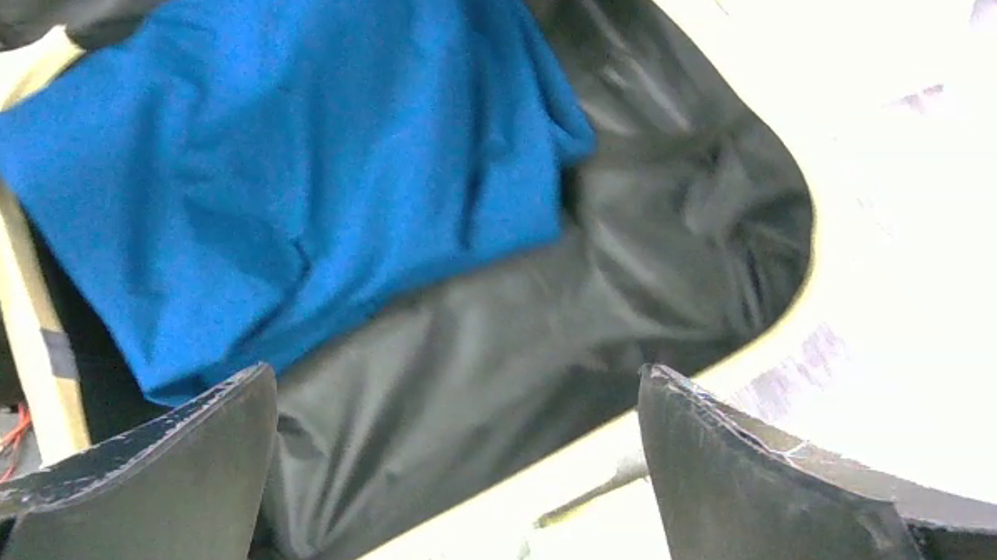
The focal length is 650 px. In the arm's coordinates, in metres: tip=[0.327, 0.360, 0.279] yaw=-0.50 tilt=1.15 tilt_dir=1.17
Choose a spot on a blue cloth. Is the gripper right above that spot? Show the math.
Blue cloth: pixel (339, 127)
Spot straight below the gripper: (548, 431)
Error right in the image ≈ -0.105 m
Error up in the image ≈ 0.168 m
Image right, in the arm's axes = (cos(yaw), sin(yaw)) = (cos(-0.50), sin(-0.50)) = (0.878, -0.479)
Image up, in the arm's axes = (-sin(yaw), cos(yaw)) = (0.479, 0.878)
Move = error right × image right + error up × image up = -0.105 × (0.878, -0.479) + 0.168 × (0.479, 0.878) = (-0.012, 0.198) m
New position = tip + move = (0.327, 0.360) + (-0.012, 0.198) = (0.315, 0.558) m
Distance to move = √((-0.012)² + 0.198²) = 0.198 m
Lined up (within 0.02 m)? 0.198 ≥ 0.02, so no
